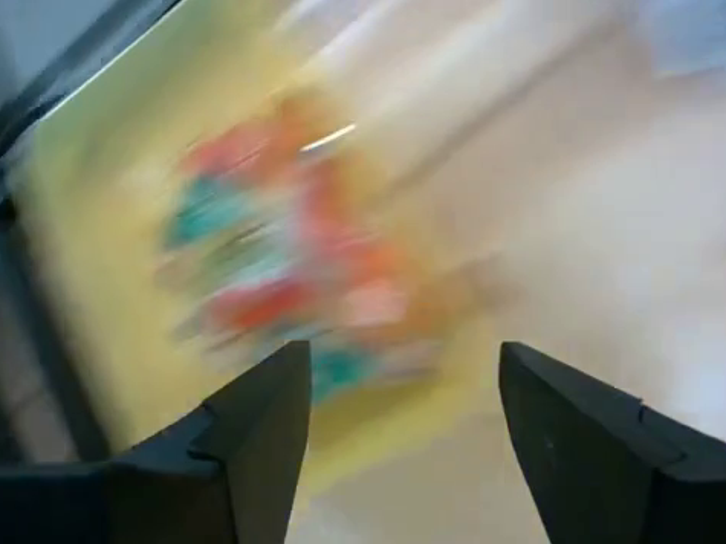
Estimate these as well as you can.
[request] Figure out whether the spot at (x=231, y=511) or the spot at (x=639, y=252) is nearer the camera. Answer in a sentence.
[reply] The spot at (x=639, y=252) and the spot at (x=231, y=511) differ in depth, and the closer of them is the spot at (x=231, y=511).
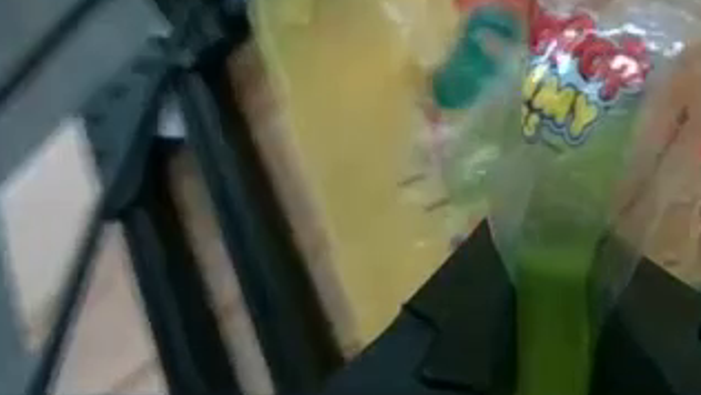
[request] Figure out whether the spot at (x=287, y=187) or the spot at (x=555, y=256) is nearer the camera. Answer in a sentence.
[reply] The spot at (x=555, y=256) and the spot at (x=287, y=187) differ in depth, and the closer of them is the spot at (x=555, y=256).
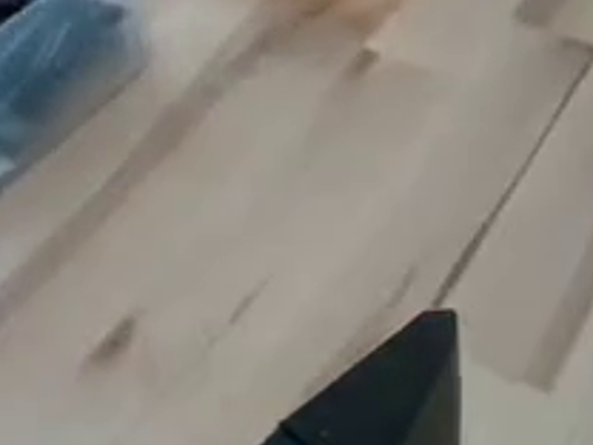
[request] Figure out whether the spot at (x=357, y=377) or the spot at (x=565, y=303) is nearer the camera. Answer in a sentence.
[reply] The spot at (x=565, y=303) and the spot at (x=357, y=377) differ in depth, and the closer of them is the spot at (x=357, y=377).
